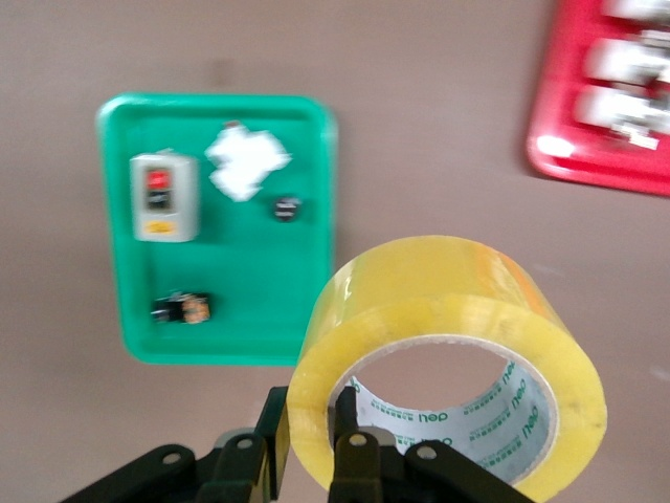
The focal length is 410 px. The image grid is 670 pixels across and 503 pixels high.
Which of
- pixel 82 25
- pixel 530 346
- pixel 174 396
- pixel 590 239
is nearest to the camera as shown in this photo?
pixel 530 346

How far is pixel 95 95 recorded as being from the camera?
0.473 m

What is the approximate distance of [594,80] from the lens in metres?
0.468

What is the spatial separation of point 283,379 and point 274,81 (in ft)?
1.269

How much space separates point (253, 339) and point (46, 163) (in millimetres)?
335

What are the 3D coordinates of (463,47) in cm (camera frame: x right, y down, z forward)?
(14.4, -23.9, 46.3)

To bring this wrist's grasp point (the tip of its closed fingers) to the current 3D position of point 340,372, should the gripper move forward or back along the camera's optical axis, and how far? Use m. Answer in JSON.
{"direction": "back", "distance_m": 0.030}

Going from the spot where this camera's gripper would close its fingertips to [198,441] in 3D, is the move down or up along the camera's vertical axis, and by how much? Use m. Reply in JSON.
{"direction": "down", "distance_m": 0.208}

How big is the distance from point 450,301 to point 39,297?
0.598 metres

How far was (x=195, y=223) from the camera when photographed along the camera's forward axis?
1.630ft

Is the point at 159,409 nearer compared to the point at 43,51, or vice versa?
the point at 43,51

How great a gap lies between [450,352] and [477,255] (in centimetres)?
44.5

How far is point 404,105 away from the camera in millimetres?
477

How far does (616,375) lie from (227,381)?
54.5 cm

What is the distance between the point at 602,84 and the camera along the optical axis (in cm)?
46.6

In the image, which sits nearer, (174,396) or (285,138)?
(285,138)

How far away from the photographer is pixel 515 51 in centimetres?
46.4

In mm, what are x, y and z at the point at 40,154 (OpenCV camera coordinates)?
(-362, -123, 489)

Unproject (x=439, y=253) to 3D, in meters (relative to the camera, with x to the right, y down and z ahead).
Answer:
(0.036, -0.001, 0.144)

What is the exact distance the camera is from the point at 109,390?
0.567 meters

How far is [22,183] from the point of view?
497mm

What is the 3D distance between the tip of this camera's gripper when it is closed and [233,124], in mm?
372

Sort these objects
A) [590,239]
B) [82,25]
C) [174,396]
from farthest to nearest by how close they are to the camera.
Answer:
[174,396], [590,239], [82,25]

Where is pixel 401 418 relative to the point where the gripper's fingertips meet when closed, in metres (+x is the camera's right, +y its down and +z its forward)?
(0.041, 0.016, 0.031)

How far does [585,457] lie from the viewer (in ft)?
0.453

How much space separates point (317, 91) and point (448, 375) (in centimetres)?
41.0

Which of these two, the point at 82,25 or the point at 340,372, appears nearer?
the point at 340,372
